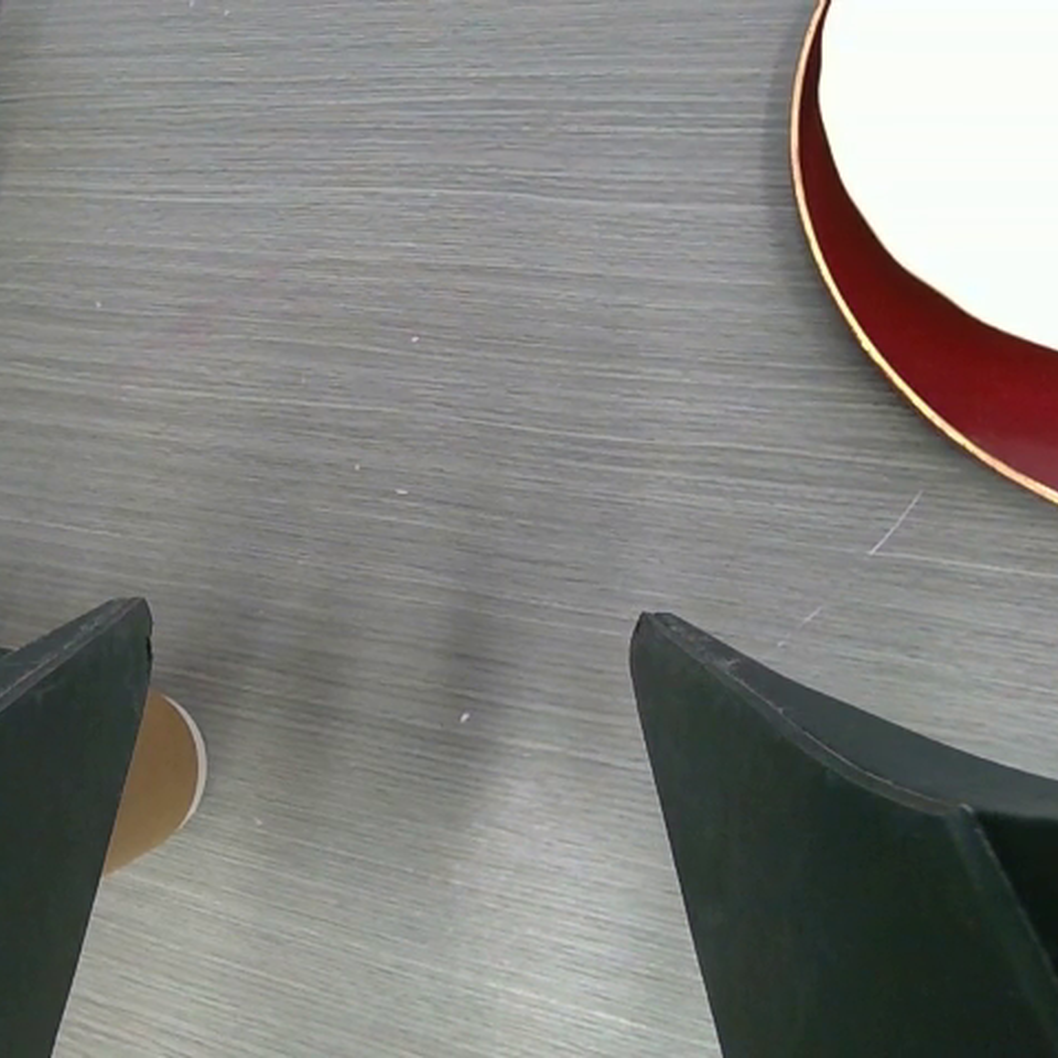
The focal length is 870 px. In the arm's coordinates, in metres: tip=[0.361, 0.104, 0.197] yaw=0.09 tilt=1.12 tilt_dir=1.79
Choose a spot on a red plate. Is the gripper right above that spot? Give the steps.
Red plate: pixel (1019, 402)
Spot straight below the gripper: (521, 686)
Gap right in the picture ≈ 0.167 m
Gap up in the picture ≈ 0.089 m
Picture right, in the arm's axes = (cos(yaw), sin(yaw)) = (cos(0.09), sin(0.09)) = (0.996, 0.090)
Picture up, in the arm's axes = (-sin(yaw), cos(yaw)) = (-0.090, 0.996)
Move = gap right × picture right + gap up × picture up = 0.167 × (0.996, 0.090) + 0.089 × (-0.090, 0.996) = (0.158, 0.104) m
Goal = tip + move = (0.361, 0.104) + (0.158, 0.104) = (0.519, 0.208) m
Length of the move = √(0.158² + 0.104²) = 0.189 m
Lined up (within 0.02 m)? 0.189 ≥ 0.02, so no
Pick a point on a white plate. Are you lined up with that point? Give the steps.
White plate: pixel (959, 104)
Spot straight below the gripper: (521, 686)
Gap right in the picture ≈ 0.158 m
Gap up in the picture ≈ 0.193 m
Picture right, in the arm's axes = (cos(yaw), sin(yaw)) = (cos(0.09), sin(0.09)) = (0.996, 0.090)
Picture up, in the arm's axes = (-sin(yaw), cos(yaw)) = (-0.090, 0.996)
Move = gap right × picture right + gap up × picture up = 0.158 × (0.996, 0.090) + 0.193 × (-0.090, 0.996) = (0.140, 0.206) m
Goal = tip + move = (0.361, 0.104) + (0.140, 0.206) = (0.501, 0.310) m
Length of the move = √(0.140² + 0.206²) = 0.249 m
Lined up (within 0.02 m)? 0.249 ≥ 0.02, so no
